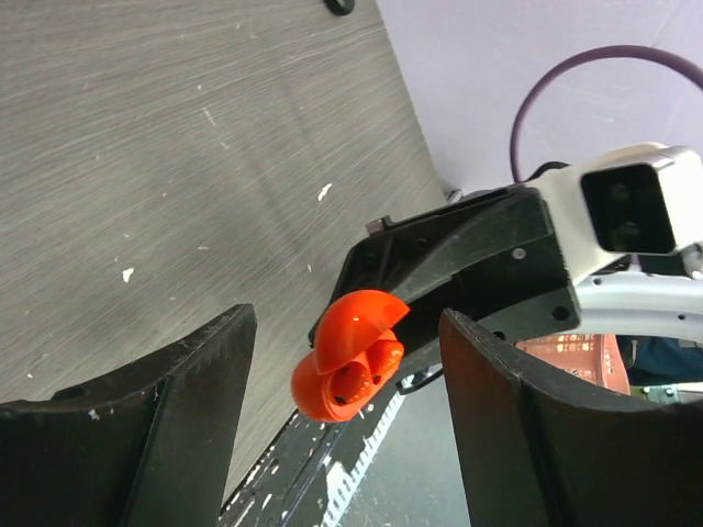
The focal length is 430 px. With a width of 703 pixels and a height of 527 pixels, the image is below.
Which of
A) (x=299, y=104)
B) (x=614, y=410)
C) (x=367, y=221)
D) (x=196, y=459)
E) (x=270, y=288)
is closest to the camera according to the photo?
(x=614, y=410)

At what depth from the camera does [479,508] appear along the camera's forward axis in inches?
4.00

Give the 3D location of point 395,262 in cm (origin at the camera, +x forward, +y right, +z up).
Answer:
(21.8, 2.2, 0.1)

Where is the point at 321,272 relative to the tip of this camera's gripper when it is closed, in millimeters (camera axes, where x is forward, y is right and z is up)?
(307, -30, 9)

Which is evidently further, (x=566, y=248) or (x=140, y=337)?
(x=140, y=337)

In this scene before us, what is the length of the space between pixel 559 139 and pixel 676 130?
141 millimetres

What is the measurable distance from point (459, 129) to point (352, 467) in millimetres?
528

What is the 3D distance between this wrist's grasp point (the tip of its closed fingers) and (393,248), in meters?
0.081

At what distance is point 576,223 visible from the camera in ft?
0.695

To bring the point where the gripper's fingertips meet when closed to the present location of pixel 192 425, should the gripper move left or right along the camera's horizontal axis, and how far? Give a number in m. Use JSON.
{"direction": "left", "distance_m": 0.031}

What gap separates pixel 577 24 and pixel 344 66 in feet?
1.019

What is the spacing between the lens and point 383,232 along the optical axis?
234mm

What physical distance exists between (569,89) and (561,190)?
1.581 feet

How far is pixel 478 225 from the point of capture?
0.635 feet

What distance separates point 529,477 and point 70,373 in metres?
0.280

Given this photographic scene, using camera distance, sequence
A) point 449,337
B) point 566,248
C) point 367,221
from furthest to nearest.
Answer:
point 367,221, point 566,248, point 449,337

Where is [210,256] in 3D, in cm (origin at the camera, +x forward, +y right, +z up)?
(35.1, -11.5, 0.7)

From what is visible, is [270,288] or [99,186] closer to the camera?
[99,186]

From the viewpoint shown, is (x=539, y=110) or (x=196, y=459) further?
(x=539, y=110)

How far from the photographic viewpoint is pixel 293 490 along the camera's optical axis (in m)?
0.393

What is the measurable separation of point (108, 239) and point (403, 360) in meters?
0.221

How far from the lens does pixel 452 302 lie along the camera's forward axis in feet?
0.745

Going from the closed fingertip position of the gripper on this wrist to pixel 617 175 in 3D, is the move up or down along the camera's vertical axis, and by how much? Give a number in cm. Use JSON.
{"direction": "up", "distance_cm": 5.6}

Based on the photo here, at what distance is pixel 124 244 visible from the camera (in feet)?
0.977

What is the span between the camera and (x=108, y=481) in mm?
62

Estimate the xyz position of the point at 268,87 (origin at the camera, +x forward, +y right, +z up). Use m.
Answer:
(0.423, -0.082, 0.176)

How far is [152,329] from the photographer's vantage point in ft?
1.007
